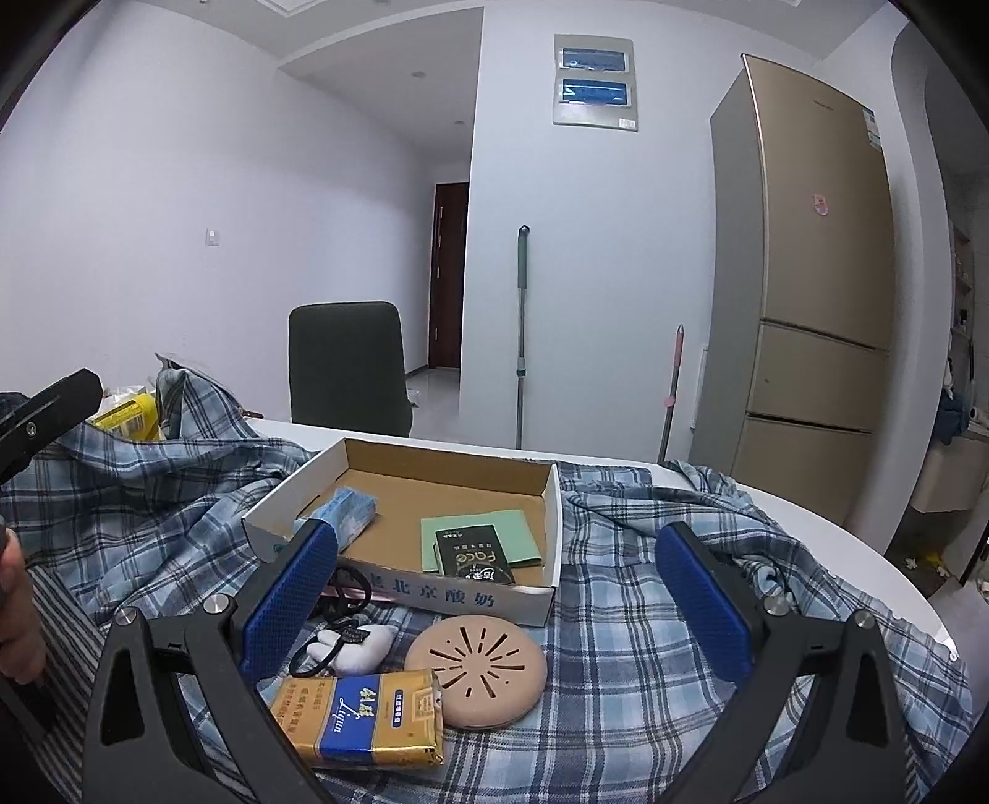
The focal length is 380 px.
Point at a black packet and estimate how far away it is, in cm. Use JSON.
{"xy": [473, 557], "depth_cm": 26.3}
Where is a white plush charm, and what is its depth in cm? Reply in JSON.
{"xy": [361, 651], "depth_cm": 16.6}
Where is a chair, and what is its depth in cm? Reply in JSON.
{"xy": [350, 365], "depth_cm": 109.5}
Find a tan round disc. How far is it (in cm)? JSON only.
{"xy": [476, 671], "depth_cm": 17.8}
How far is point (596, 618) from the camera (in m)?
0.237
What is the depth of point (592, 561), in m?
0.304
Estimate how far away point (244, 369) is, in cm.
180.0
